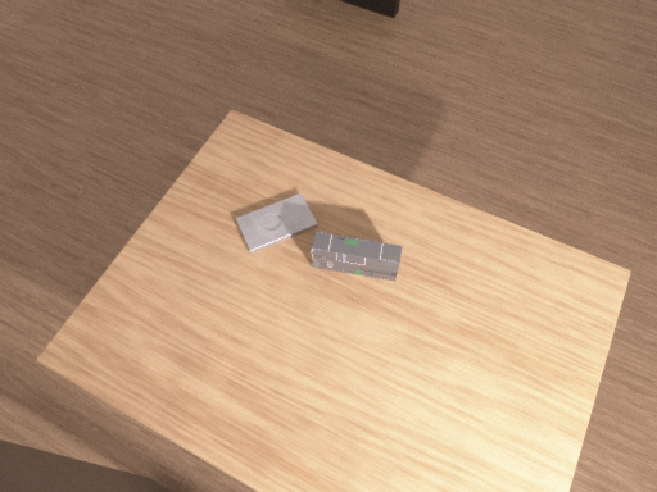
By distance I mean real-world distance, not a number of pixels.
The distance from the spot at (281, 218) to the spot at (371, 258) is 19 cm.
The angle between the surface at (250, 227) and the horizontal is 0°.
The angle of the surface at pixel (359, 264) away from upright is 0°.
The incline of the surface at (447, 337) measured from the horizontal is 0°.
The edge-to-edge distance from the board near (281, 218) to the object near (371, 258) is 4 cm.
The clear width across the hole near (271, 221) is 4 cm.
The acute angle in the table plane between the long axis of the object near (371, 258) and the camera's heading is 78°.
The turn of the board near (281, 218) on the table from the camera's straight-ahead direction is 67°.
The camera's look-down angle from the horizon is 62°.
